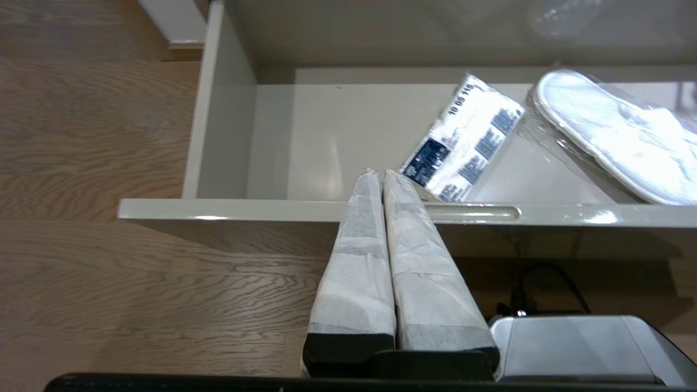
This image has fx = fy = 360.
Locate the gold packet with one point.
not visible
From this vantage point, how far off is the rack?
rack not found
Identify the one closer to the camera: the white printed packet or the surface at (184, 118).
the white printed packet
